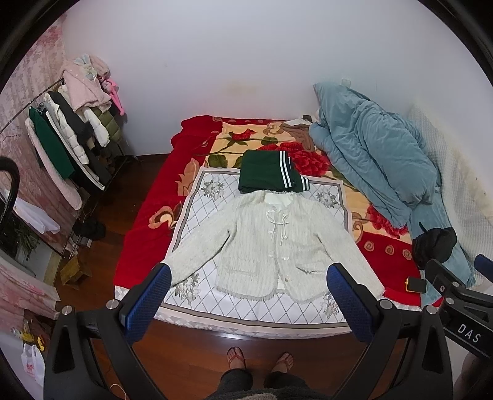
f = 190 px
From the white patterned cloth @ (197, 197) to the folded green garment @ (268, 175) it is 38 cm.
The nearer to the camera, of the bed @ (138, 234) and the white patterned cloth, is the bed.
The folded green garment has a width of 31 cm.
